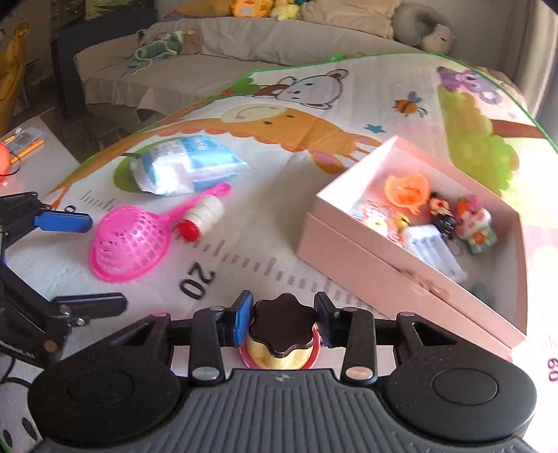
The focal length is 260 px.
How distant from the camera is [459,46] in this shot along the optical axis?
75.8 cm

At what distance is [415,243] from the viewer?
243 millimetres

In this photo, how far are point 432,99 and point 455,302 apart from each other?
1.590 feet

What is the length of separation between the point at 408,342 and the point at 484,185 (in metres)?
0.431

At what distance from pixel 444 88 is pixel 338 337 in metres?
0.581

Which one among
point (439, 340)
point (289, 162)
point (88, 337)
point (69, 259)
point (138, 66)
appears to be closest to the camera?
point (439, 340)

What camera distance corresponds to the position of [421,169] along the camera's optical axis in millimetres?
288

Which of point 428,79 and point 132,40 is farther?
point 132,40

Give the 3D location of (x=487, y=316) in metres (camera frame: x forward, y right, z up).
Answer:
(0.128, 0.137, -0.054)

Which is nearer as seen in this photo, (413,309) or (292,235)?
(413,309)

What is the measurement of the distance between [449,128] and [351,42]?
33.23 inches

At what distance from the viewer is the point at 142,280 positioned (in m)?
0.190

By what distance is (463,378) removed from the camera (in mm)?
47

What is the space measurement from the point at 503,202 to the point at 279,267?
11.08 inches

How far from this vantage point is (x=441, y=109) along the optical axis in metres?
0.415

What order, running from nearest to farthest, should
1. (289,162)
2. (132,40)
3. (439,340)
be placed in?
1. (439,340)
2. (289,162)
3. (132,40)

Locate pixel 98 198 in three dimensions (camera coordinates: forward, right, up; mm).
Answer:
(252, -219, 44)

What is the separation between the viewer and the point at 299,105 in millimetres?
545

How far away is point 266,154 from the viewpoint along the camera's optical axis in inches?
13.32

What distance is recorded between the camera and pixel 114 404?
0.128ft

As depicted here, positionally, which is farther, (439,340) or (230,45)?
(230,45)

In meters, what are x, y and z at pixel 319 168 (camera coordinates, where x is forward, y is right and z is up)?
(0.328, 0.048, 0.087)

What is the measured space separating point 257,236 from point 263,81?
0.678 metres
